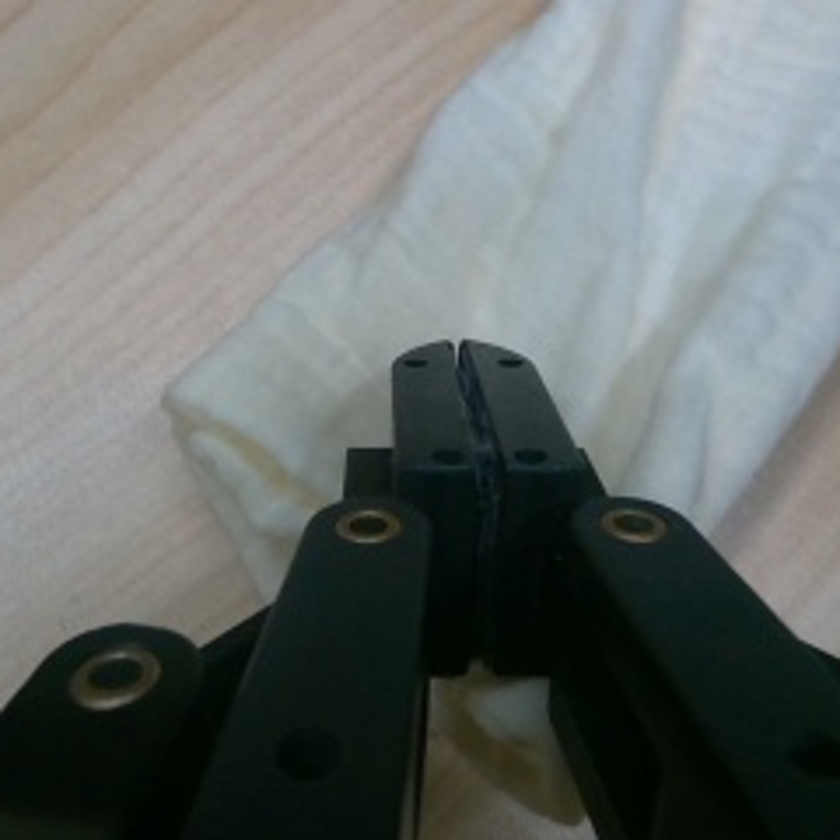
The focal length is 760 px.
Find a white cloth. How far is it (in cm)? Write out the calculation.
Pixel: (687, 166)
Edges: (464, 91), (796, 412)
Span in the image = sqrt((796 - 464)^2 + (412 - 91)^2) = 462 px
True span ≈ 7.8 cm
Depth = focal length * true span / span in the image = 760 * 7.8 / 462 = 12.8 cm
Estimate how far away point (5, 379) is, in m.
0.113
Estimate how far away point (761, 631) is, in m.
0.062
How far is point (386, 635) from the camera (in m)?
0.062
